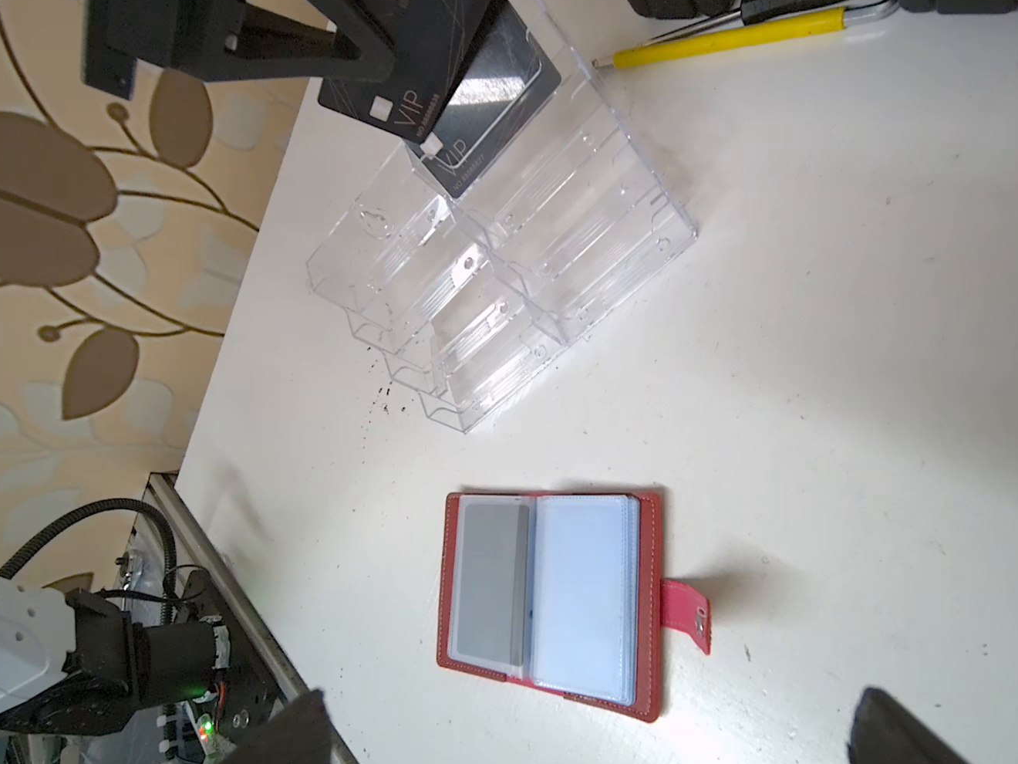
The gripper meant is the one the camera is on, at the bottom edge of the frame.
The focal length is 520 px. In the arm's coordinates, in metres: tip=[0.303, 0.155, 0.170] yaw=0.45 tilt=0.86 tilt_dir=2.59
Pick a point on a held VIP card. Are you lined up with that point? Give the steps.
Held VIP card: at (424, 49)
Going straight down, the gripper lands at: (778, 631)
Gap right in the picture ≈ -0.120 m
Gap up in the picture ≈ 0.250 m
Picture right, in the arm's axes = (cos(yaw), sin(yaw)) = (cos(0.45), sin(0.45)) = (0.900, 0.435)
Picture up, in the arm's axes = (-sin(yaw), cos(yaw)) = (-0.435, 0.900)
Move = gap right · picture right + gap up · picture up = -0.120 · (0.900, 0.435) + 0.250 · (-0.435, 0.900) = (-0.217, 0.173) m
Target = tip + move = (0.303, 0.155) + (-0.217, 0.173) = (0.086, 0.328) m
Distance to move = √((-0.217)² + 0.173²) = 0.278 m
Lined up (within 0.02 m)? 0.278 ≥ 0.02, so no
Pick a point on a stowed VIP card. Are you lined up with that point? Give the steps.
Stowed VIP card: at (496, 96)
Going straight down, the gripper lands at: (778, 631)
Gap right in the picture ≈ -0.101 m
Gap up in the picture ≈ 0.240 m
Picture right, in the arm's axes = (cos(yaw), sin(yaw)) = (cos(0.45), sin(0.45)) = (0.900, 0.435)
Picture up, in the arm's axes = (-sin(yaw), cos(yaw)) = (-0.435, 0.900)
Move = gap right · picture right + gap up · picture up = -0.101 · (0.900, 0.435) + 0.240 · (-0.435, 0.900) = (-0.195, 0.172) m
Target = tip + move = (0.303, 0.155) + (-0.195, 0.172) = (0.108, 0.327) m
Distance to move = √((-0.195)² + 0.172²) = 0.260 m
Lined up (within 0.02 m)? 0.260 ≥ 0.02, so no
